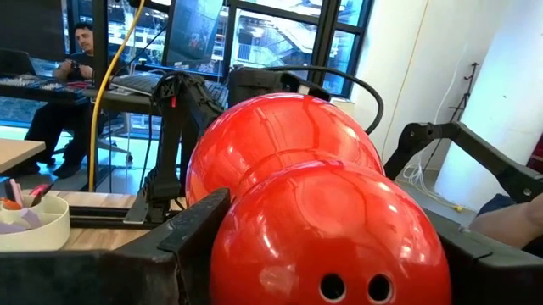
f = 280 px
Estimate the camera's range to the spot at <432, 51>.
approximately 230.5 centimeters
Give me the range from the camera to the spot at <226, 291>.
approximately 6.4 centimeters
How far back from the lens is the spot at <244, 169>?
approximately 11.1 centimeters
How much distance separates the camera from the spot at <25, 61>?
approximately 195.2 centimeters
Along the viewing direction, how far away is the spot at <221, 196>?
approximately 9.7 centimeters
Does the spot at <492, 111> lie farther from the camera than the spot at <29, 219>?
yes
